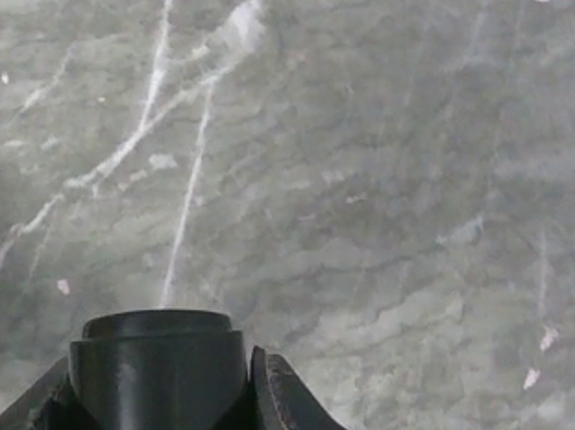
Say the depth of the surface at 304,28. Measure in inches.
Its depth is about 11.2 inches.

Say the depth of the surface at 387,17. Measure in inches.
Its depth is about 11.3 inches.

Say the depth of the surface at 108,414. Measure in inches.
Its depth is about 4.9 inches.

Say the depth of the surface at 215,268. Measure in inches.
Its depth is about 10.7 inches.

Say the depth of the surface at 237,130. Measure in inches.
Its depth is about 11.0 inches.

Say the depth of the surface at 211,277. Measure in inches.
Its depth is about 10.7 inches.

